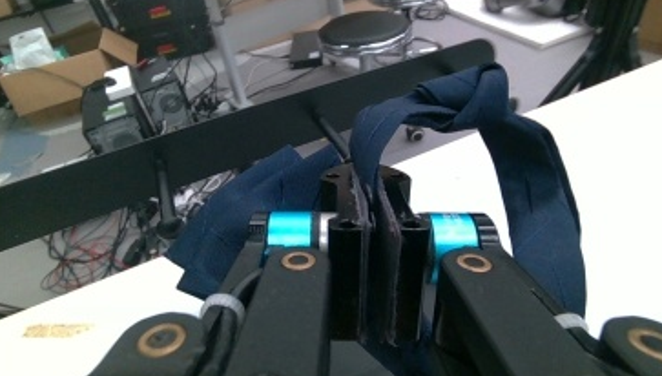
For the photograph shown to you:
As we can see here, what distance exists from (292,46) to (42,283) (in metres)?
1.755

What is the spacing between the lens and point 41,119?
85.85 inches

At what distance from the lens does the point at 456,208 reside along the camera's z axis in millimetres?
366

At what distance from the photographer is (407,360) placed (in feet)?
0.288

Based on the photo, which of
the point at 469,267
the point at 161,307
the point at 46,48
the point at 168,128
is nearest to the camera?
the point at 469,267

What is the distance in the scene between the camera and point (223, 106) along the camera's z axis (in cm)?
194.9

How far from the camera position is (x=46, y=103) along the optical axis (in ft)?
6.630

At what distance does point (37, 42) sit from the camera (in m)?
1.959

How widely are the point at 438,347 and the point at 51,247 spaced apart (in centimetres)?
170.2

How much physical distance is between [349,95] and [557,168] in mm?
92

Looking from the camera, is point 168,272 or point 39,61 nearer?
point 168,272

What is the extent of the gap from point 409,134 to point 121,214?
1.153 m

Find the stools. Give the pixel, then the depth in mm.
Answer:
[365, 31], 1316 mm

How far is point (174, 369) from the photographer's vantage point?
0.168 ft

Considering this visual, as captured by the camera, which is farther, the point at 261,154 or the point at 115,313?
the point at 115,313

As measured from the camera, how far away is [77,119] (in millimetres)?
2128

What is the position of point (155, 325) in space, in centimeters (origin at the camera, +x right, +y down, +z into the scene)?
(-2.6, 2.0, 5.8)

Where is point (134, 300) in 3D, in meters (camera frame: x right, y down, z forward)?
(-0.177, 0.101, 0.354)
